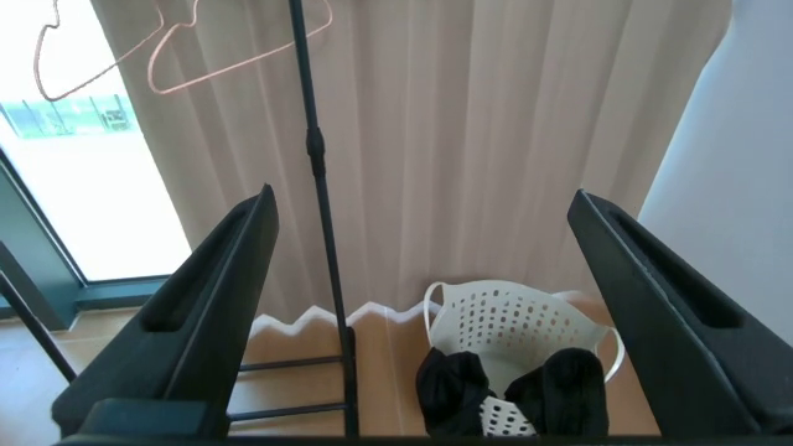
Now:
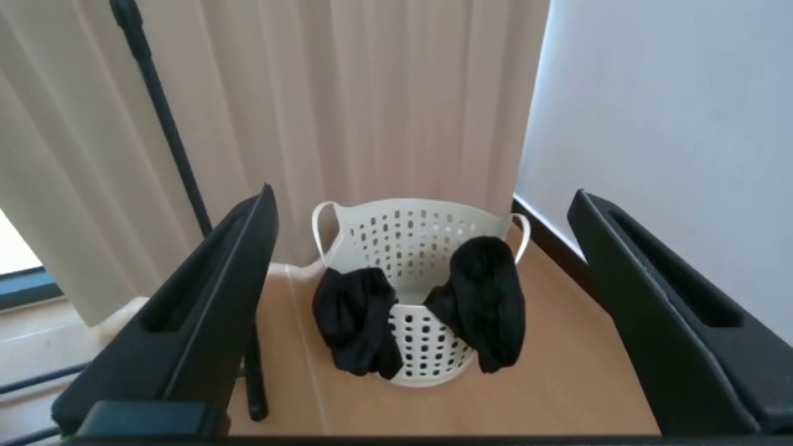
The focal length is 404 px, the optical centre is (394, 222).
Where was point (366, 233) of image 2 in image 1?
[465, 306]
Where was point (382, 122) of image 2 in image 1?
[493, 203]
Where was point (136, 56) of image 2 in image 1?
[315, 174]
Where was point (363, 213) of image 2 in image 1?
[466, 290]
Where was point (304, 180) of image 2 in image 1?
[414, 243]
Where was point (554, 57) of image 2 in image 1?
[676, 162]
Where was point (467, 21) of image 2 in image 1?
[592, 127]
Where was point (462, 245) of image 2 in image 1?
[556, 353]
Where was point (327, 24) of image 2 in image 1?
[461, 125]
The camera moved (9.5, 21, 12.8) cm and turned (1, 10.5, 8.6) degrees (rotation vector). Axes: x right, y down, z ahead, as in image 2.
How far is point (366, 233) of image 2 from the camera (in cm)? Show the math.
In image 1: (465, 306)
Lens distortion: small
Corrected for the turn = (465, 306) rotated by (-1, -10.5, -8.6) degrees = (403, 306)
Disparity in y = 306 - 233 = 73 px
Pixels from centre = 306 - 222 = 84 px
Depth = (focal length * move down - pixels from centre * move ahead) / disparity = (404 * 21 - 84 * 12.8) / 73 = (8484 - 1075.2) / 73 = 7408.8 / 73 = 101.5 cm
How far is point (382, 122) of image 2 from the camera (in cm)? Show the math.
In image 1: (493, 203)
Lens distortion: small
Corrected for the turn = (493, 203) rotated by (-1, -10.5, -8.6) degrees = (414, 202)
Disparity in y = 202 - 122 = 80 px
Pixels from centre = 202 - 222 = -20 px
Depth = (focal length * move down - pixels from centre * move ahead) / disparity = (404 * 21 - (-20) * 12.8) / 80 = (8484 - (-256)) / 80 = 8740 / 80 = 109.2 cm
